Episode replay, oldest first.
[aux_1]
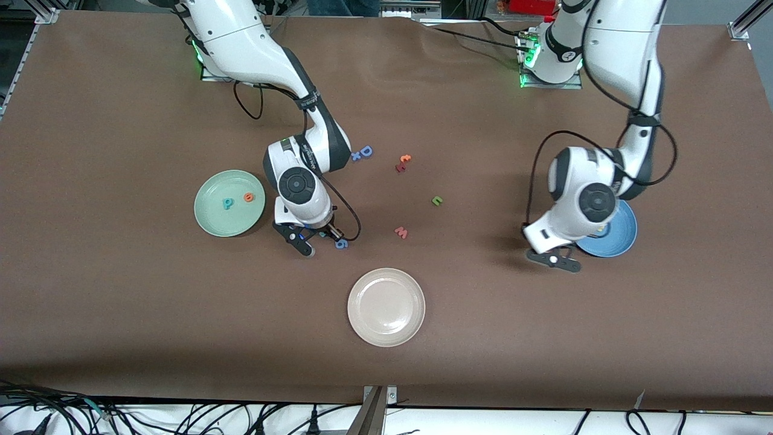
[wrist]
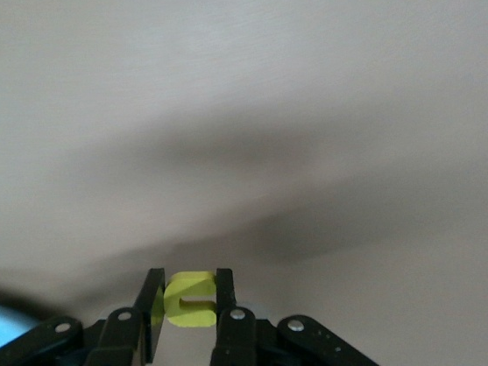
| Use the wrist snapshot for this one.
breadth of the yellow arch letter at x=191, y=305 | 2.1 cm. |
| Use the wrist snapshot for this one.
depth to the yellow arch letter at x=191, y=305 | 14.4 cm. |
